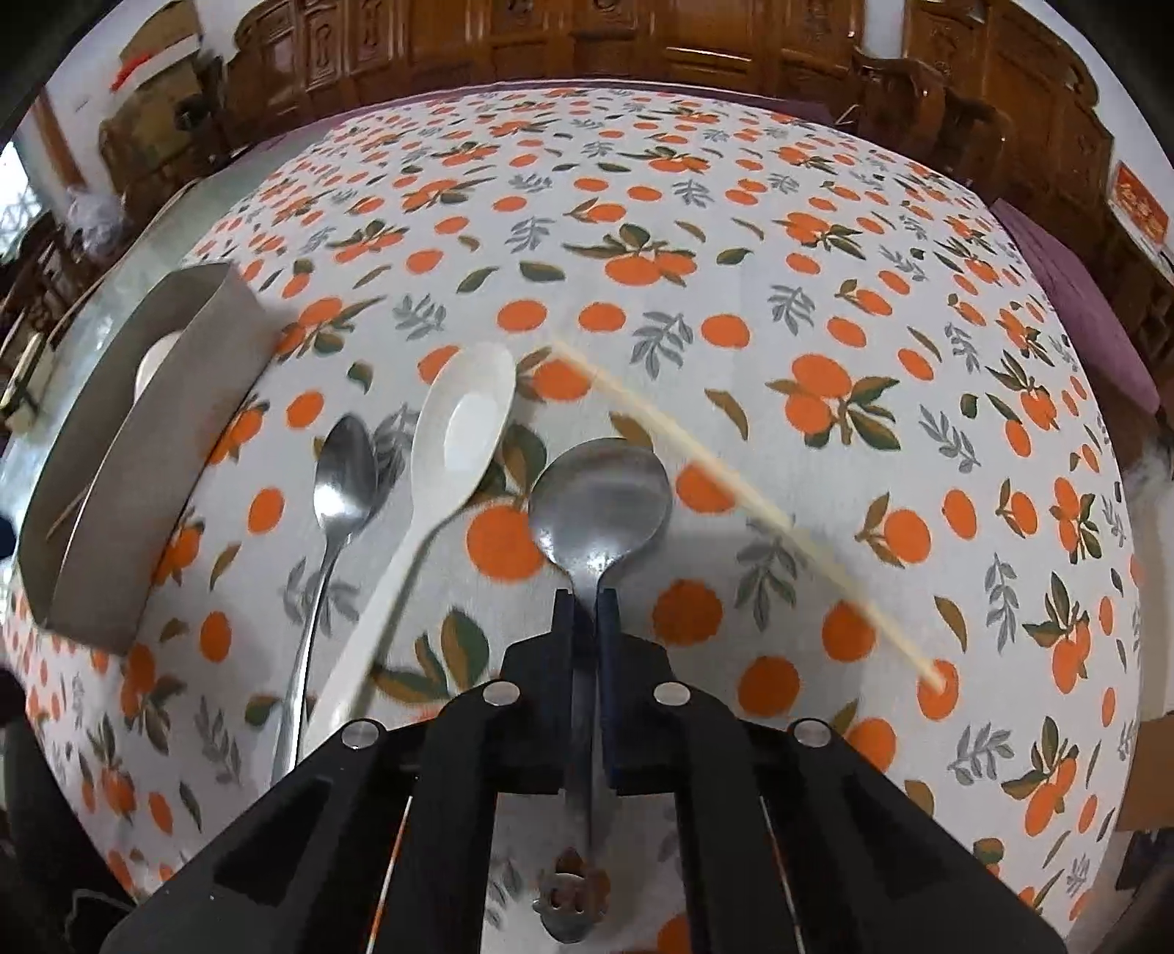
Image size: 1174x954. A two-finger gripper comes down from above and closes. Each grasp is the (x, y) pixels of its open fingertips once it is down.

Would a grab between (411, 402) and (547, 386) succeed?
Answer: Yes

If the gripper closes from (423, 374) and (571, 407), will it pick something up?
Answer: Yes

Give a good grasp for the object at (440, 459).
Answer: [[398, 402], [555, 460]]

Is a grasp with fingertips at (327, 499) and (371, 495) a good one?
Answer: No

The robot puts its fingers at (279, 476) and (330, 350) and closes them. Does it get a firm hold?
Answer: No

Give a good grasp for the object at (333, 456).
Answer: [[304, 479], [409, 470]]

